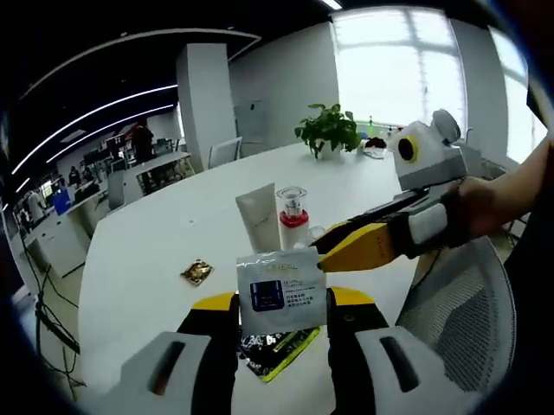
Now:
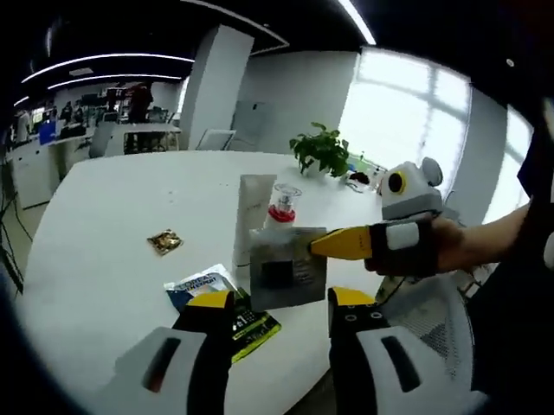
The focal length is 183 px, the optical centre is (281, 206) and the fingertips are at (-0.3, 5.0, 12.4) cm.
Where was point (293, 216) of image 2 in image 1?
[306, 217]
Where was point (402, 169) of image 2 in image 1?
[410, 132]
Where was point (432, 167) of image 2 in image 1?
[444, 119]
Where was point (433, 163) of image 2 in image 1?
[444, 115]
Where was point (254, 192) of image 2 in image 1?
[254, 209]
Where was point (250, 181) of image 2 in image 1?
[247, 200]
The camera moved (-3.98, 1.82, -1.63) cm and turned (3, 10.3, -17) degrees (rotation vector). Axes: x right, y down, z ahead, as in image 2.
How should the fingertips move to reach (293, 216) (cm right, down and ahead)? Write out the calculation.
Same point in image 1: (306, 217)
Lens distortion: small
With the camera's turn undone = (306, 217) rotated by (-3, -10.3, 17) degrees = (268, 228)
Parallax in x = 268 − 293 = -25 px
Pixels from centre = 268 − 281 = -13 px
Depth = (focal length × move right − pixels from centre × move ahead) ÷ parallax = (183 × (-3.98) − (-13) × (-1.63)) ÷ (-25) = (-728.34 − 21.19) ÷ (-25) = -749.53 ÷ (-25) = 30.0 cm
Right of the camera = (x − centre x) × depth ÷ focal length = (293 − 281) × 30.0 ÷ 183 = 2.0 cm
Down from the camera = (y − centre y) × depth ÷ focal length = (216 − 206) × 30.0 ÷ 183 = 1.6 cm
Offset = (right, down, depth) − fingertips = (2.0, 1.6, 30.0) − (-0.3, 5.0, 12.4) = (2.3, -3.4, 17.6) cm
Between the fingers? no
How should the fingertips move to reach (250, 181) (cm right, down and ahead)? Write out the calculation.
Same point in image 1: (247, 200)
Lens distortion: small
With the camera's turn undone = (247, 200) rotated by (-3, -10.3, 17) degrees = (214, 194)
Parallax in x = 214 − 250 = -36 px
Pixels from centre = 214 − 281 = -67 px
Depth = (focal length × move right − pixels from centre × move ahead) ÷ parallax = (183 × (-3.98) − (-67) × (-1.63)) ÷ (-36) = (-728.34 − 109.21) ÷ (-36) = -837.55 ÷ (-36) = 23.3 cm
Right of the camera = (x − centre x) × depth ÷ focal length = (250 − 281) × 23.3 ÷ 183 = -3.9 cm
Down from the camera = (y − centre y) × depth ÷ focal length = (181 − 206) × 23.3 ÷ 183 = -3.2 cm
Offset = (right, down, depth) − fingertips = (-3.9, -3.2, 23.3) − (-0.3, 5.0, 12.4) = (-3.6, -8.2, 10.9) cm
Between the fingers? no
